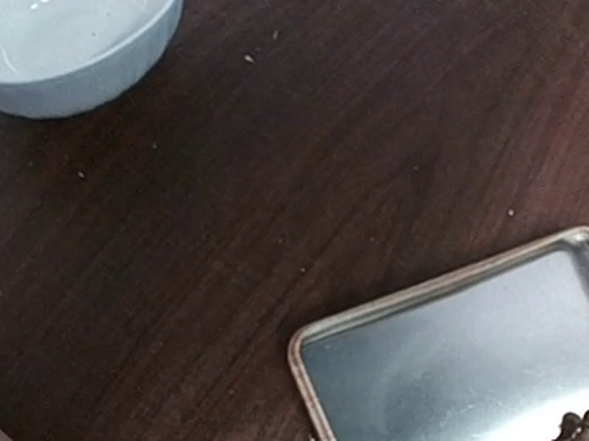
the metal tray at 478,361 → point 502,264 length (centimeters):
5.1
viewer distance to point 502,264 (centimeters):
25.4
range to the metal tray at 478,361 (centimeters):
23.4
which nearer point 164,117 vs point 104,307:
point 104,307
